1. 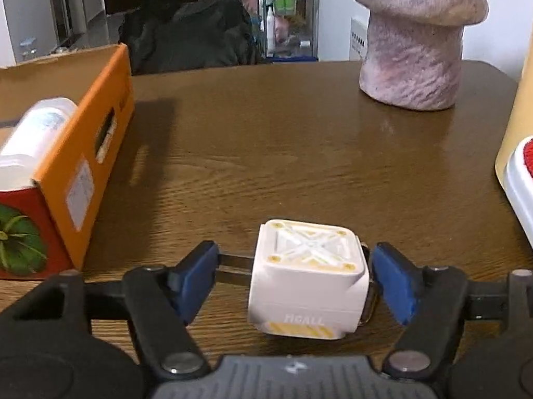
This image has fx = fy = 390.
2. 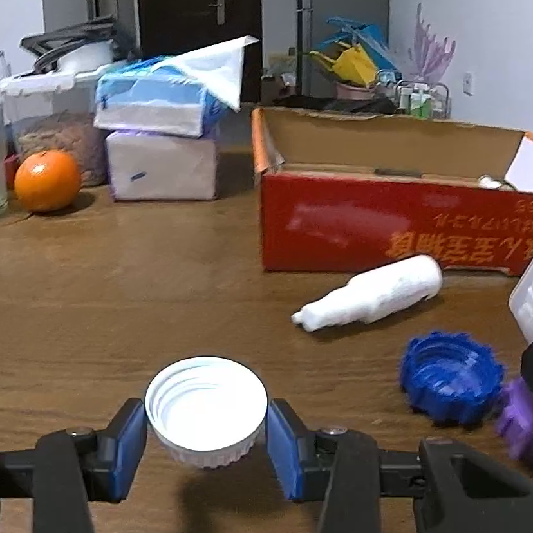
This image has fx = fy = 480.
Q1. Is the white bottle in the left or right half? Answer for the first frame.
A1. Left

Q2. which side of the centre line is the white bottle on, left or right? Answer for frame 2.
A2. Right

